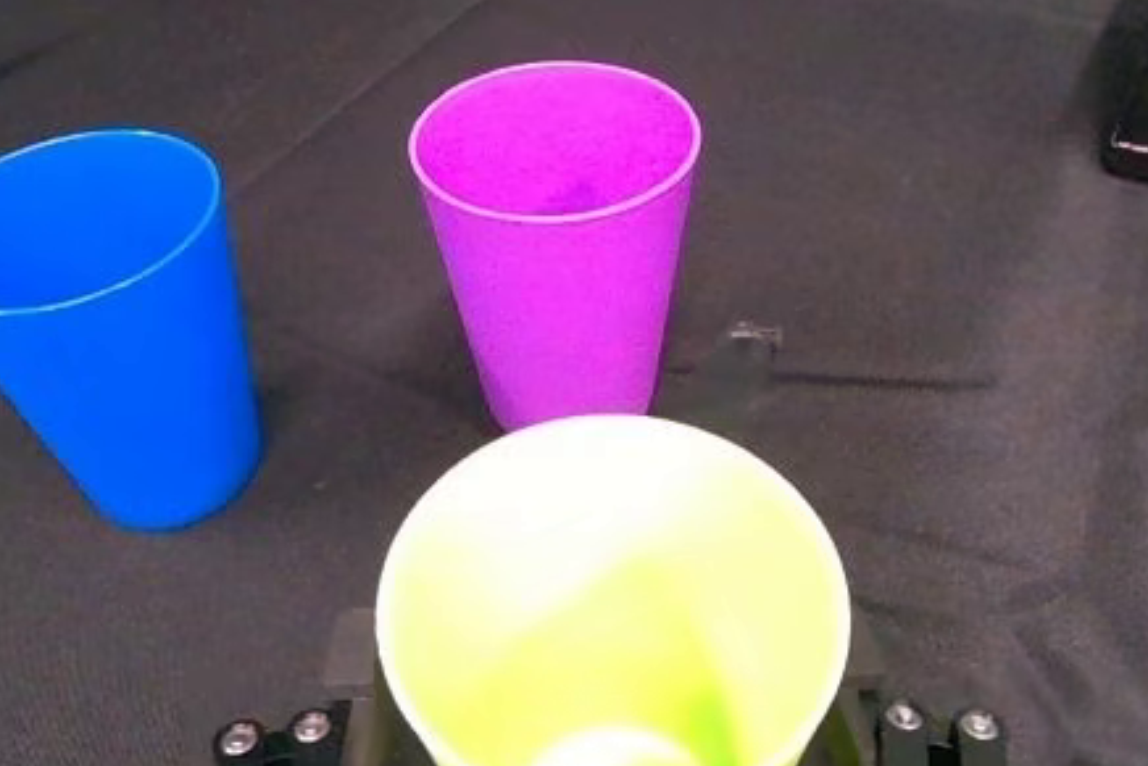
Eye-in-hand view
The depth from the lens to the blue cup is 25.1 cm.
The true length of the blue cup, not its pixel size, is 9.1 cm.
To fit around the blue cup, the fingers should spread 5.6 cm.
